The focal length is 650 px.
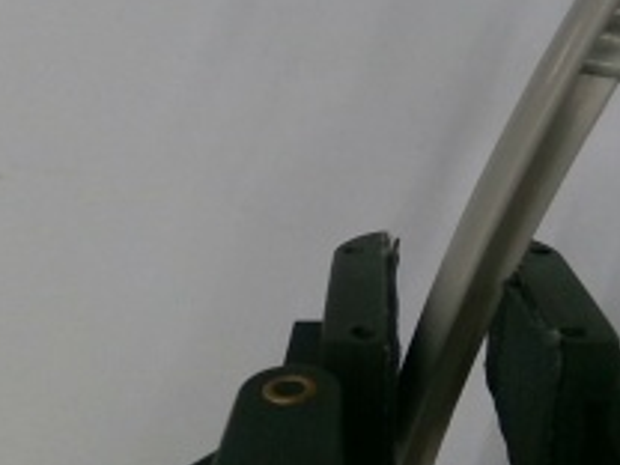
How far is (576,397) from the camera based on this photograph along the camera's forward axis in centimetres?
7.1

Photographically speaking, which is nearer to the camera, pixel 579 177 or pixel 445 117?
pixel 579 177

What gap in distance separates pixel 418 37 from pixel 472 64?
0.02 metres

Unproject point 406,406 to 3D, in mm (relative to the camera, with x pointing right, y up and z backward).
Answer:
(13, -24, -86)

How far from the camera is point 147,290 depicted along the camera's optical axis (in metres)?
0.21

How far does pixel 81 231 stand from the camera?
0.761 feet

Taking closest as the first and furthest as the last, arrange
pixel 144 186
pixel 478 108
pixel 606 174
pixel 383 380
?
pixel 383 380 < pixel 606 174 < pixel 478 108 < pixel 144 186

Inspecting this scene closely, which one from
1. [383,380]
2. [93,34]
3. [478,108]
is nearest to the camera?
[383,380]

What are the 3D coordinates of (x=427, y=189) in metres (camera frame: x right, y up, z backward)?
(0.032, 0.012, -0.172)

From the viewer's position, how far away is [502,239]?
8.1 centimetres

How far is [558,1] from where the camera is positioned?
0.560 feet

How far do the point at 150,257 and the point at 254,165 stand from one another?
0.04 meters

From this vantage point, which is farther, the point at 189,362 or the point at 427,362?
the point at 189,362

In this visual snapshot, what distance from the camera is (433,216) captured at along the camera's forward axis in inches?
6.62

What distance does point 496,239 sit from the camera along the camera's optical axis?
0.266ft

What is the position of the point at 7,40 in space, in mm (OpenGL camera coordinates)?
(-129, 82, -294)

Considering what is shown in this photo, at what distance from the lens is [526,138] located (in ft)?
0.25

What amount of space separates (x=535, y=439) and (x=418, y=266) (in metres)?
0.09

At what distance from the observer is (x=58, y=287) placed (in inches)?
9.01

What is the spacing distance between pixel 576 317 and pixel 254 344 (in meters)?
0.12

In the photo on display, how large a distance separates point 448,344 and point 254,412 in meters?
0.03
